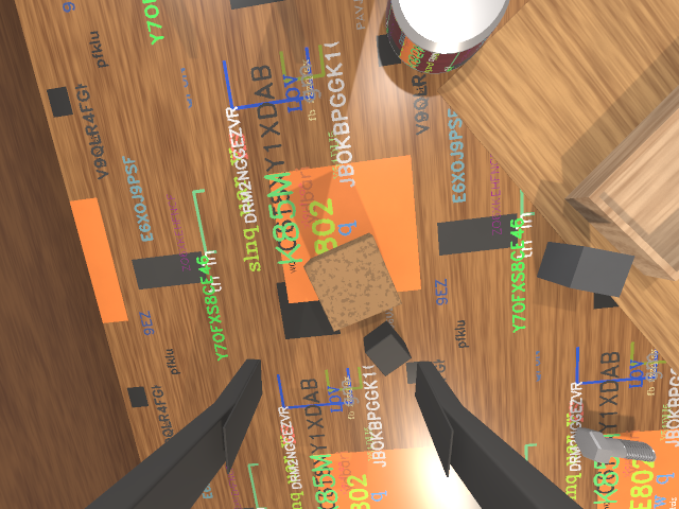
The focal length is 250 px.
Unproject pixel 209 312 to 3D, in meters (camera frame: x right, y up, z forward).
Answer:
(-0.132, -0.059, 0.258)

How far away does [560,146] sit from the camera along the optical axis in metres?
0.222

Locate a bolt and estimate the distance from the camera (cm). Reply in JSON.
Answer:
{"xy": [611, 448], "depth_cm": 24.3}

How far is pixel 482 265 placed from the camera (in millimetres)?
240

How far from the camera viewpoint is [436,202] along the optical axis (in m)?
0.233

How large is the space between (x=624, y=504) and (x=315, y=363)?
36.6 cm

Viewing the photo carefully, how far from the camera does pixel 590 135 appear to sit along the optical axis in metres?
0.219

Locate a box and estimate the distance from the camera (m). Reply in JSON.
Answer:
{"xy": [352, 282], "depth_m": 0.206}

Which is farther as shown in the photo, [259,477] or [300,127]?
[259,477]

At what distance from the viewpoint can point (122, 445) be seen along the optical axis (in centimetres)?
27.0

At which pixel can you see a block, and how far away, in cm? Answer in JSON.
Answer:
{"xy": [386, 348], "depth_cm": 22.5}

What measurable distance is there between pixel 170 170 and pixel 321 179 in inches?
5.61

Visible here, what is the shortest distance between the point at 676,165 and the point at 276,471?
48.3cm

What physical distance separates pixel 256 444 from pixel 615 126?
461 mm

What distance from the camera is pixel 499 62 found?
0.213 meters

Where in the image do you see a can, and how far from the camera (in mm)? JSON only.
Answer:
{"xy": [440, 31], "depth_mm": 181}

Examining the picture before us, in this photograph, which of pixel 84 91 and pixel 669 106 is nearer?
pixel 669 106

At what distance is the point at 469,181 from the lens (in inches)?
9.03

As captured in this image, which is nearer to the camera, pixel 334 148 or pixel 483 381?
pixel 334 148

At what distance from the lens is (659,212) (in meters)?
0.224

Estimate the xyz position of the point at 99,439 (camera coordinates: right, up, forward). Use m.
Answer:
(-0.234, -0.180, 0.248)
